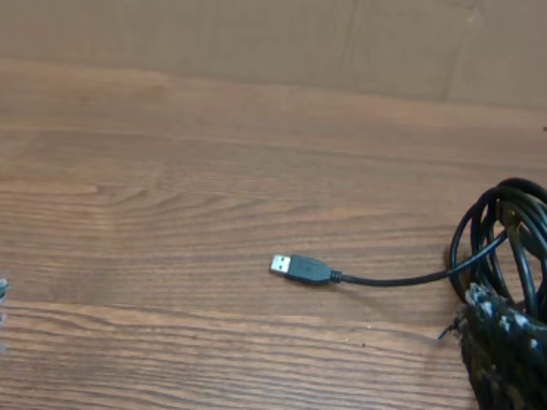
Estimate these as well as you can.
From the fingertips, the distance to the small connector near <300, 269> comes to 24.4 cm.
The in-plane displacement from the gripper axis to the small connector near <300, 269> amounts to 4.4 cm to the right and 14.9 cm down.
